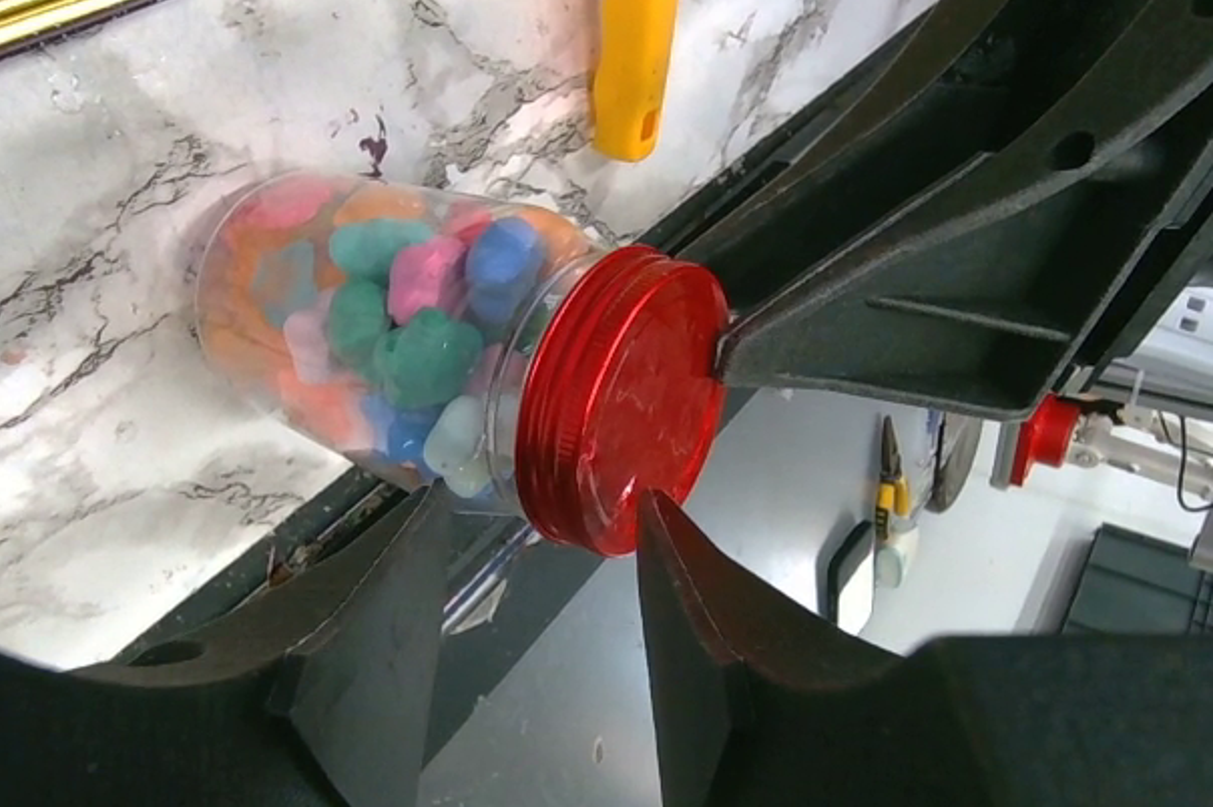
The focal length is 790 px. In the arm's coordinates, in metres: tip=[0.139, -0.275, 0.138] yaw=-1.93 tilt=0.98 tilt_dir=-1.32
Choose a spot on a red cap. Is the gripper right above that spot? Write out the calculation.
Red cap: pixel (621, 404)
Going straight down, the gripper lands at: (535, 502)
Offset right in the picture ≈ 0.011 m
Offset up in the picture ≈ 0.019 m
Picture right, in the arm's axes = (cos(yaw), sin(yaw)) = (cos(-1.93), sin(-1.93)) = (-0.352, -0.936)
Picture up, in the arm's axes = (-sin(yaw), cos(yaw)) = (0.936, -0.352)
Move = offset right × picture right + offset up × picture up = 0.011 × (-0.352, -0.936) + 0.019 × (0.936, -0.352) = (0.014, -0.017) m
Target = tip + move = (0.139, -0.275) + (0.014, -0.017) = (0.153, -0.292) m
Length of the move = √(0.014² + (-0.017)²) = 0.022 m
Lined up (within 0.02 m)? 0.022 ≥ 0.02, so no
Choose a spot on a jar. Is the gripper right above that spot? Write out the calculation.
Jar: pixel (446, 336)
Going straight down, the gripper lands at: (535, 502)
Offset right in the picture ≈ 0.004 m
Offset up in the picture ≈ 0.026 m
Picture right, in the arm's axes = (cos(yaw), sin(yaw)) = (cos(-1.93), sin(-1.93)) = (-0.352, -0.936)
Picture up, in the arm's axes = (-sin(yaw), cos(yaw)) = (0.936, -0.352)
Move = offset right × picture right + offset up × picture up = 0.004 × (-0.352, -0.936) + 0.026 × (0.936, -0.352) = (0.023, -0.013) m
Target = tip + move = (0.139, -0.275) + (0.023, -0.013) = (0.162, -0.288) m
Length of the move = √(0.023² + (-0.013)²) = 0.026 m
Lined up (within 0.02 m)? 0.026 ≥ 0.02, so no
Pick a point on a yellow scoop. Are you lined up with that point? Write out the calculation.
Yellow scoop: pixel (639, 3)
Going straight down, the gripper lands at: (535, 502)
Offset right in the picture ≈ 0.157 m
Offset up in the picture ≈ 0.103 m
Picture right, in the arm's axes = (cos(yaw), sin(yaw)) = (cos(-1.93), sin(-1.93)) = (-0.352, -0.936)
Picture up, in the arm's axes = (-sin(yaw), cos(yaw)) = (0.936, -0.352)
Move = offset right × picture right + offset up × picture up = 0.157 × (-0.352, -0.936) + 0.103 × (0.936, -0.352) = (0.041, -0.183) m
Target = tip + move = (0.139, -0.275) + (0.041, -0.183) = (0.180, -0.458) m
Length of the move = √(0.041² + (-0.183)²) = 0.188 m
Lined up (within 0.02 m)? 0.188 ≥ 0.02, so no
